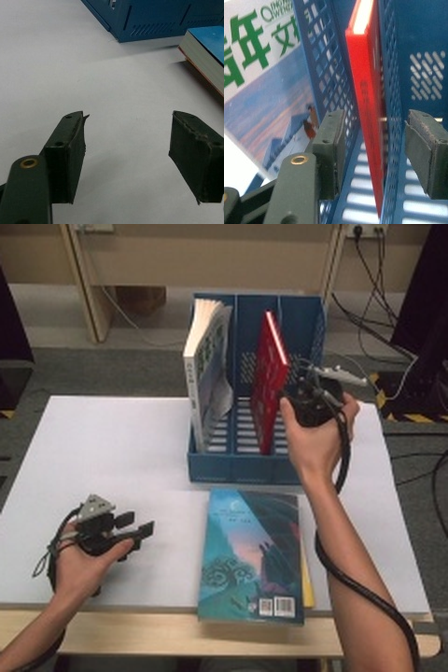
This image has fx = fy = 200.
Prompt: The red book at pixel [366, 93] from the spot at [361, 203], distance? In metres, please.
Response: 0.219 meters

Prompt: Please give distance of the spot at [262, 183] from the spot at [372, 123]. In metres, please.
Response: 0.217 meters

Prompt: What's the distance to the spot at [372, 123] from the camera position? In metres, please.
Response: 0.117 meters

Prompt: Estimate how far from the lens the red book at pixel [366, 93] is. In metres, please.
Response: 0.119 meters

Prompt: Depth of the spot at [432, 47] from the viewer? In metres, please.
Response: 0.269 meters

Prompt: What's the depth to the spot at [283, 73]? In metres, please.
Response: 0.258 meters

